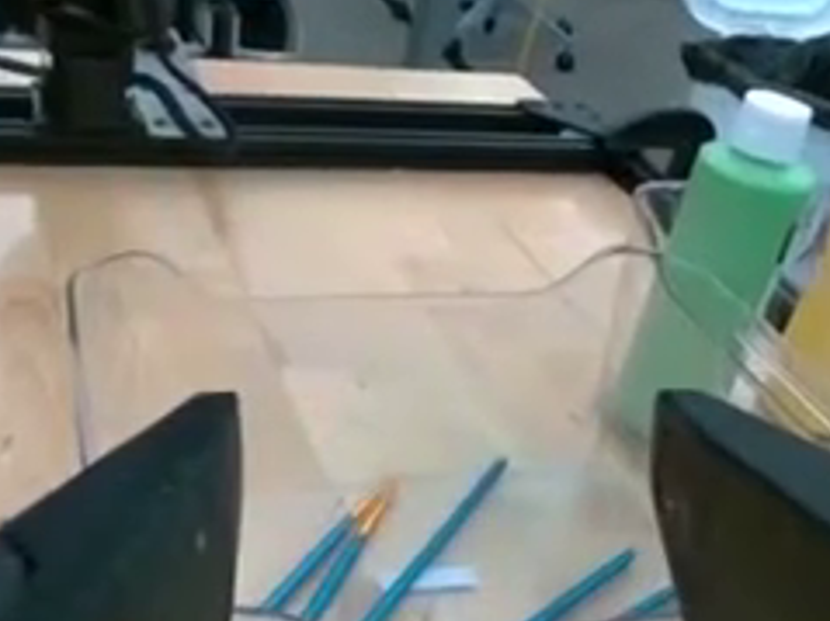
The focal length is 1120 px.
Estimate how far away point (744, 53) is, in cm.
222.4
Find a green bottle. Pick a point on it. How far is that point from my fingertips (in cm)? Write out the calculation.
Where the fingertips would meet: pixel (444, 431), depth: about 10.9 cm
Green bottle: pixel (751, 189), depth: about 45.9 cm
Ahead = object depth - fingertip depth = 45.9 - 10.9 = 35.0 cm
Right of the fingertips: about 16.0 cm
Down from the fingertips: about -4.0 cm
Distance = sqrt(ahead^2 + right^2 + down^2) = sqrt(35.0^2 + 16.0^2 + (-4.0)^2) = 38.7 cm
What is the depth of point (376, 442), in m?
0.494
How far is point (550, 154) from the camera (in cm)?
78.3
